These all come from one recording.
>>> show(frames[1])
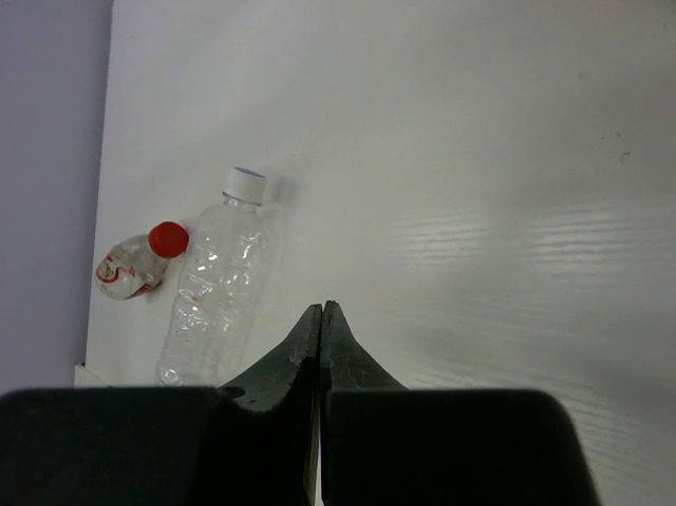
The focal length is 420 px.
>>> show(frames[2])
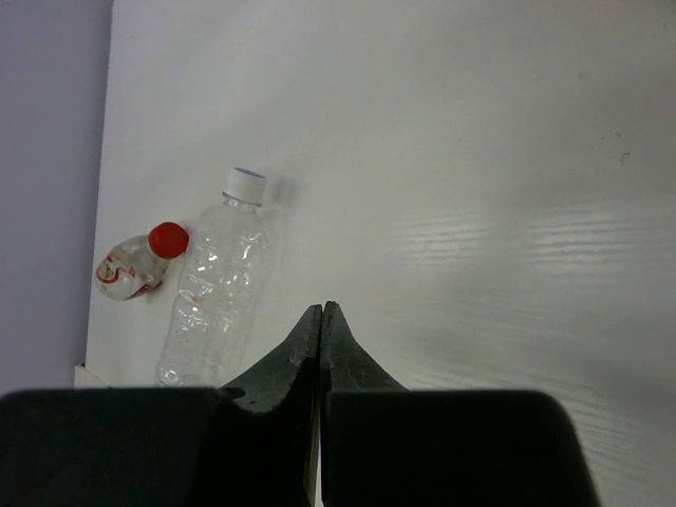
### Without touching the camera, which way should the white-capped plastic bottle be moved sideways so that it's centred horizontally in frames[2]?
right

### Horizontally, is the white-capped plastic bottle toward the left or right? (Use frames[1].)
left

